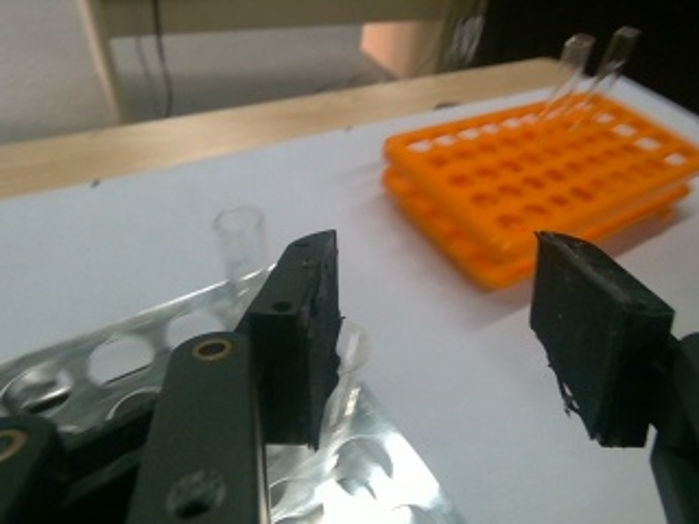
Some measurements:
Estimate depth: the point at [466, 322]. Tell me briefly. Answer: Maybe 11 in.
Is the point at [599, 110] less than 40 in from the camera? Yes or no? Answer: Yes.
Camera-to-point at [599, 258] range? Tell me briefly. Answer: Approximately 3 in.
120 in: is the point at [55, 79] farther than that from the camera? Yes or no? Answer: No.
